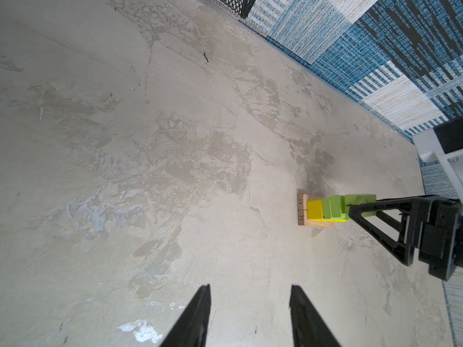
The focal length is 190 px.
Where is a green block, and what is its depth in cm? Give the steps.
Position in the image: (338, 199)
Edges: (336, 195), (338, 218)
Apparent size = sqrt((338 - 336)^2 + (218 - 195)^2) = 23 px
Actual size ≈ 3.2 cm
Distance = focal length * actual size / apparent size = 190 * 3.2 / 23 = 26.4 cm
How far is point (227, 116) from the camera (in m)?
0.306
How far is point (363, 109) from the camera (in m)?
0.555
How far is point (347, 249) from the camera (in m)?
0.383
